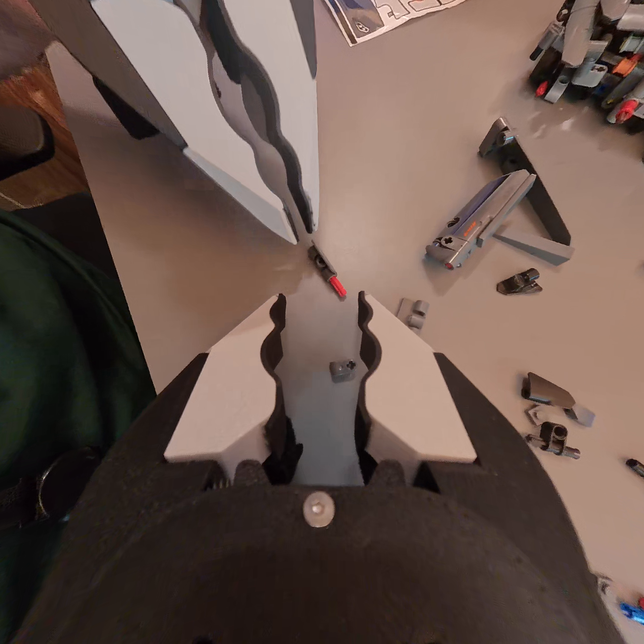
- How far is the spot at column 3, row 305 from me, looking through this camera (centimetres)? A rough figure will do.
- 13 centimetres.
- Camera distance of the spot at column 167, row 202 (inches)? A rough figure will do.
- 7 inches.
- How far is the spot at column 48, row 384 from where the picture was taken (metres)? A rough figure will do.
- 0.13 metres.
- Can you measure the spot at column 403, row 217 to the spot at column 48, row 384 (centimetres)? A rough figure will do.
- 22 centimetres.
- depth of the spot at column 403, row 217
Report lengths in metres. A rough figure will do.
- 0.18 metres.
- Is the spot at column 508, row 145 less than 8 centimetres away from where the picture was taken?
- No.
